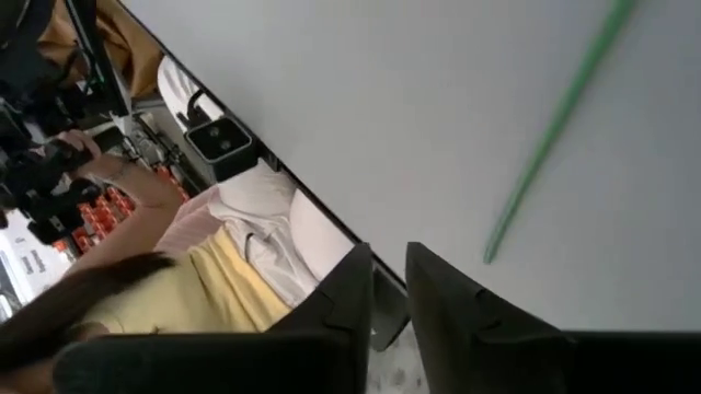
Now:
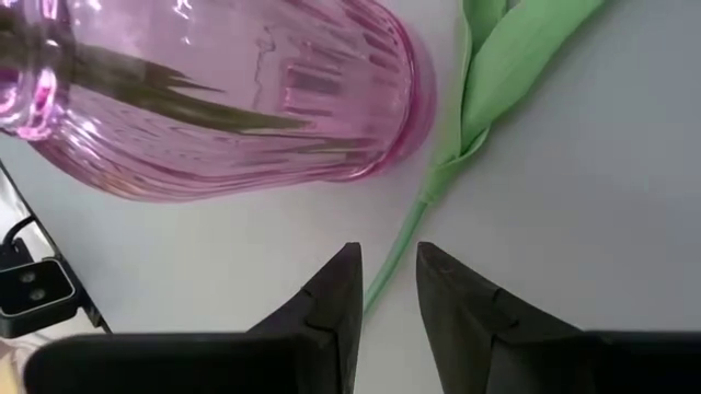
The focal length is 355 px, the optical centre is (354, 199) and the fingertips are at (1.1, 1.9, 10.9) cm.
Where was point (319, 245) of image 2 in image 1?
out of view
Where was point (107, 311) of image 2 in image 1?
[283, 153]
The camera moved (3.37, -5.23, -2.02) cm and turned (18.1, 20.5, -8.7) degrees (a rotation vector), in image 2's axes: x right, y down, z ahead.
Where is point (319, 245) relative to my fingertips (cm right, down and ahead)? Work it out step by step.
Match in image 1: out of view, so can't triangulate
Depth by eye ≈ 15.7 cm
Right of the camera = (x − centre x) × depth / focal length = (319 − 354) × 15.7 / 355 = -1.5 cm
Down from the camera = (y − centre y) × depth / focal length = (245 − 199) × 15.7 / 355 = 2.0 cm
Offset = (right, down, depth) − fingertips = (-1.5, 2.0, 15.7) − (1.1, 1.9, 10.9) = (-2.6, 0.1, 4.8) cm
Would the fingertips close on that exact spot? no
